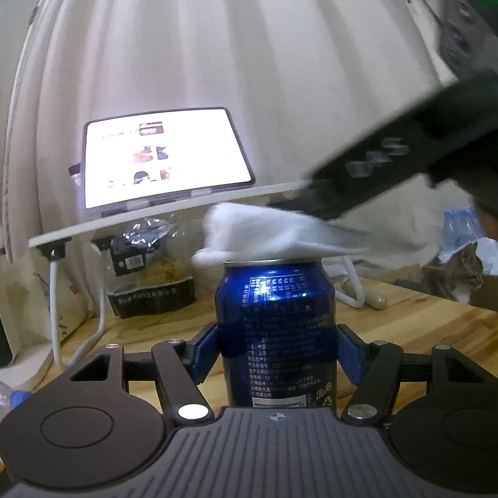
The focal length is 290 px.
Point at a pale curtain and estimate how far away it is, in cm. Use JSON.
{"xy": [238, 69], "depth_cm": 67.9}
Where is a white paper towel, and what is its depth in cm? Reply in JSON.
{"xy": [265, 236], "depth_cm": 12.2}
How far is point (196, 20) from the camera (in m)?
0.627
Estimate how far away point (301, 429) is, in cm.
5.5
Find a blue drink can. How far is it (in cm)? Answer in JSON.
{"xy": [275, 330], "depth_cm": 11.4}
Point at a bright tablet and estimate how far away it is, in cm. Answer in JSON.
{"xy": [161, 153], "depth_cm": 36.9}
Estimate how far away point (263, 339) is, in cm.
11.5
